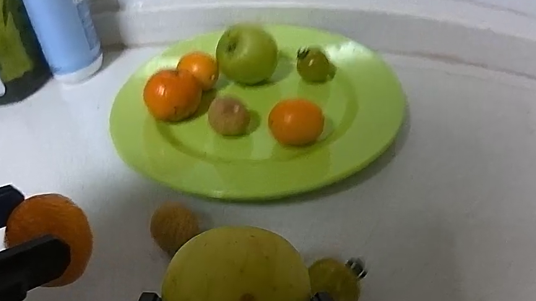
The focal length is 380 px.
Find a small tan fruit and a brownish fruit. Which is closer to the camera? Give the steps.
Small tan fruit: at (173, 226), depth ≈ 19.7 cm
Brownish fruit: at (229, 115), depth ≈ 24.7 cm
Depths: 19.7 < 24.7
Answer: small tan fruit
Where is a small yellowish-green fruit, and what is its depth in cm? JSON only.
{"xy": [336, 280], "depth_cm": 16.3}
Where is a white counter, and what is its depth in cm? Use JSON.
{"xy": [509, 268], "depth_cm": 17.4}
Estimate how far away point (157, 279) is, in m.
0.201
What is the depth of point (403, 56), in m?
0.329
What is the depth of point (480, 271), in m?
0.177
